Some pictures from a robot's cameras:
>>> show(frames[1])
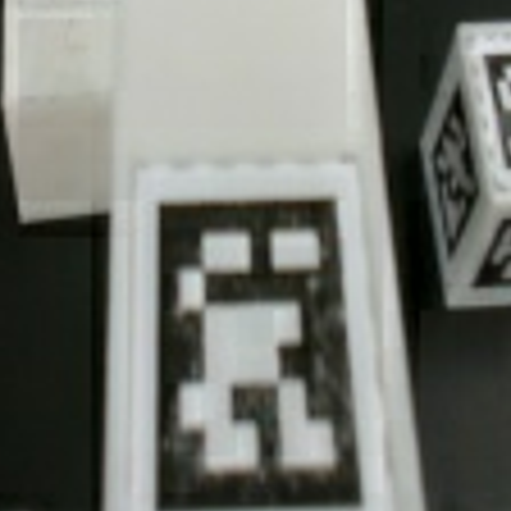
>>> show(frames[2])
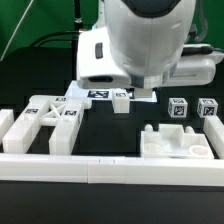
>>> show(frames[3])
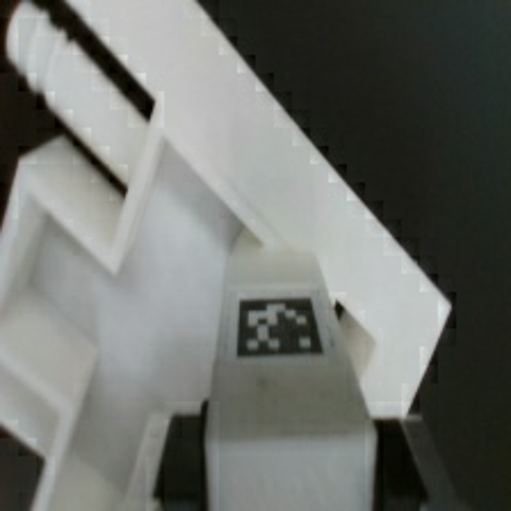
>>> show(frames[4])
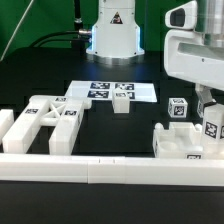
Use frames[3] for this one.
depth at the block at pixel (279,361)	7.6 centimetres.
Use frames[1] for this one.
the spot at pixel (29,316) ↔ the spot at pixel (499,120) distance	11.9 centimetres.
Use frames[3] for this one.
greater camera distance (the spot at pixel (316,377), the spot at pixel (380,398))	The spot at pixel (380,398).
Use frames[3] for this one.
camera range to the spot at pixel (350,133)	14.7 centimetres.
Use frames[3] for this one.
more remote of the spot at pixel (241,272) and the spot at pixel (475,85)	The spot at pixel (475,85).
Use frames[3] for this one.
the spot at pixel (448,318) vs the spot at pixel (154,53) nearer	The spot at pixel (154,53).
